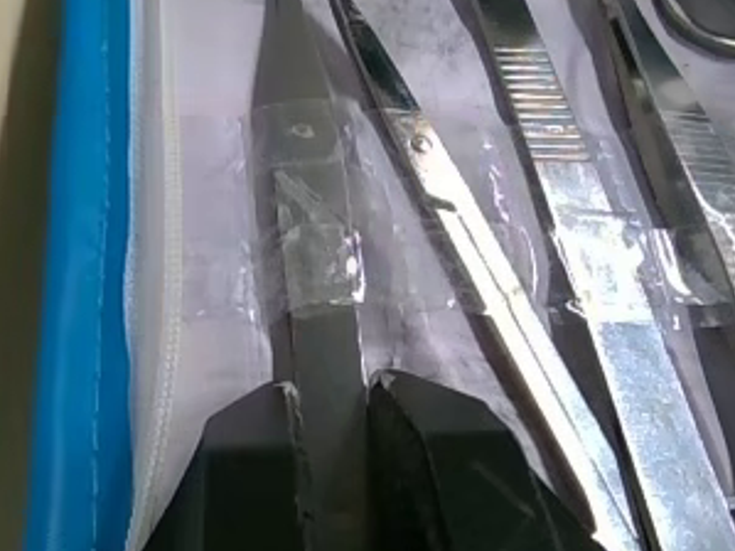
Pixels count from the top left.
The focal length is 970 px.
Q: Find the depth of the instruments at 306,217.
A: 126 millimetres
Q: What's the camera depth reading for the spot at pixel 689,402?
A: 121 millimetres
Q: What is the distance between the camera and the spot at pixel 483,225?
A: 127 millimetres
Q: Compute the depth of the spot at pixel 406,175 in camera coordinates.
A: 130 millimetres
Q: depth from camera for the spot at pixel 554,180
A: 135 millimetres
